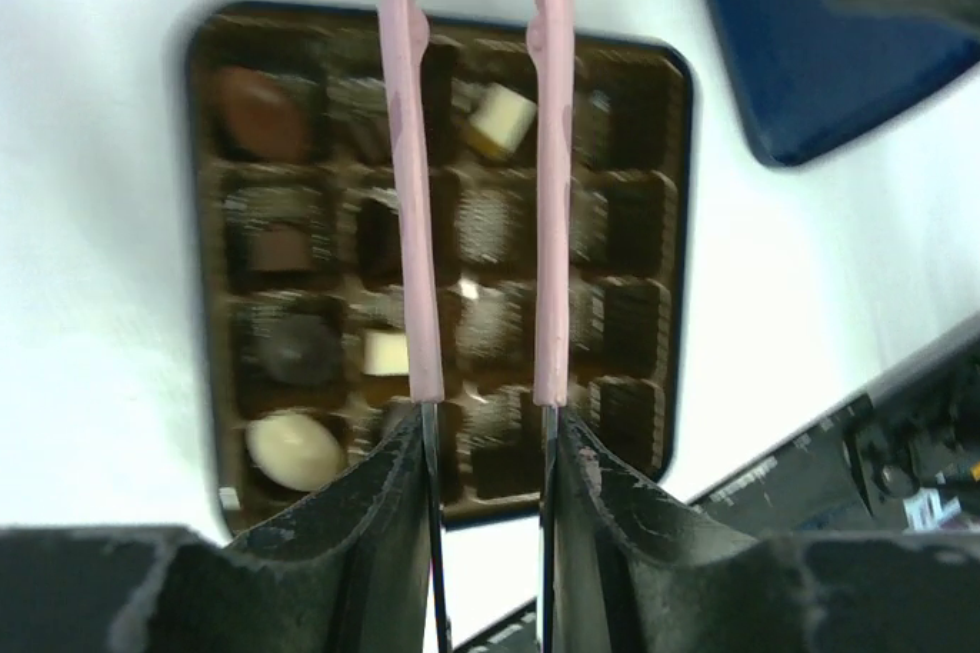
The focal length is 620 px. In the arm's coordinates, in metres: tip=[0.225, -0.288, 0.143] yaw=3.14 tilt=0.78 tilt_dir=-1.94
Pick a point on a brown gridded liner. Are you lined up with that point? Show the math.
Brown gridded liner: pixel (310, 46)
Where the gripper would land, going straight down: (411, 350)
Gap right in the picture: about -0.033 m
Gap up in the picture: about 0.106 m
Picture right, in the arm's axes = (cos(yaw), sin(yaw)) = (cos(3.14), sin(3.14)) = (-1.000, 0.002)
Picture up, in the arm's axes = (-sin(yaw), cos(yaw)) = (-0.002, -1.000)
Move = gap right * picture right + gap up * picture up = -0.033 * (-1.000, 0.002) + 0.106 * (-0.002, -1.000) = (0.033, -0.106) m
Target = tip + move = (0.225, -0.288) + (0.033, -0.106) = (0.258, -0.394) m
Distance to move = sqrt(0.033^2 + (-0.106)^2) = 0.111 m
Lined up (within 0.02 m)? 0.111 >= 0.02, so no
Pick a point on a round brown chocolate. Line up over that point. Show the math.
Round brown chocolate: pixel (265, 120)
Where the gripper would land, going straight down: (411, 350)
Gap right in the picture: about -0.048 m
Gap up in the picture: about 0.085 m
Picture right, in the arm's axes = (cos(yaw), sin(yaw)) = (cos(3.14), sin(3.14)) = (-1.000, 0.002)
Picture up, in the arm's axes = (-sin(yaw), cos(yaw)) = (-0.002, -1.000)
Move = gap right * picture right + gap up * picture up = -0.048 * (-1.000, 0.002) + 0.085 * (-0.002, -1.000) = (0.048, -0.085) m
Target = tip + move = (0.225, -0.288) + (0.048, -0.085) = (0.273, -0.373) m
Distance to move = sqrt(0.048^2 + (-0.085)^2) = 0.098 m
Already lined up (within 0.02 m)? 0.098 >= 0.02, so no
